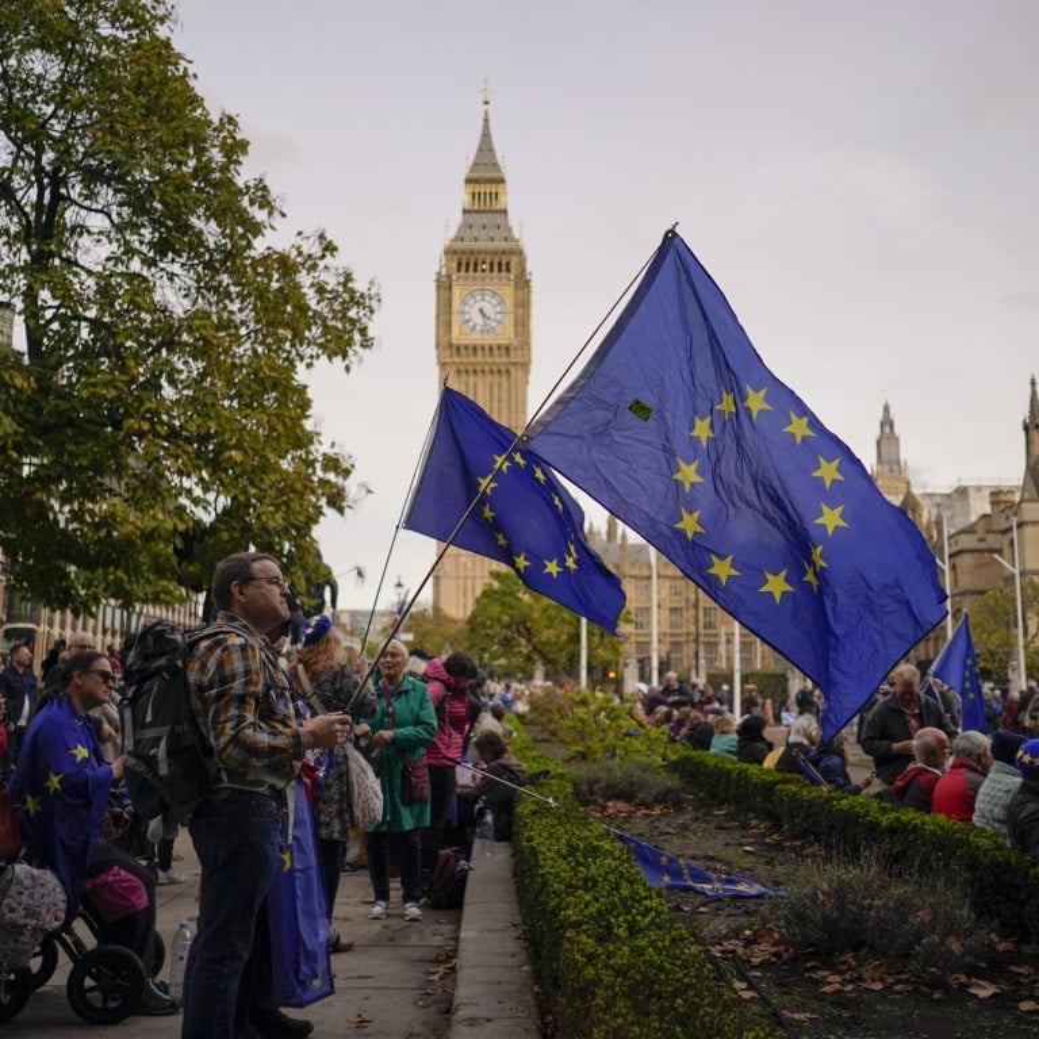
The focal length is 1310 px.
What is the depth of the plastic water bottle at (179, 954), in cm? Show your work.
Opposite edges: (187, 919), (172, 994)
Physical size ≈ 37.6 cm
Apparent size = √((187 - 172)² + (994 - 919)²) = 76 px
Distance = focal length · physical size / apparent size = 1310 · 37.6 / 76 = 648.1 cm
